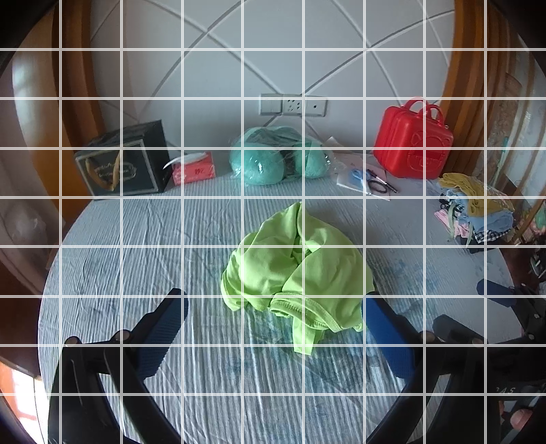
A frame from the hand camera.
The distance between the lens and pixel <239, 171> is 51.0 cm.
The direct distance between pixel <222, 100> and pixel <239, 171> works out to 36.4 cm.
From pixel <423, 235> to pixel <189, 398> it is 63.1 cm.
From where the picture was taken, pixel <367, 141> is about 84.0 cm away.
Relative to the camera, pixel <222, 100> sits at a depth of 64.4 cm.
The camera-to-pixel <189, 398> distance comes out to 22.0 cm.
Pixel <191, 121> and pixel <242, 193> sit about 41.9 cm from each other.
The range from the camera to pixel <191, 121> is 68.2 cm.
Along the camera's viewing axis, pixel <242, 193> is 53.1 cm out.
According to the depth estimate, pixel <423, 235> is 45.9 cm from the camera.
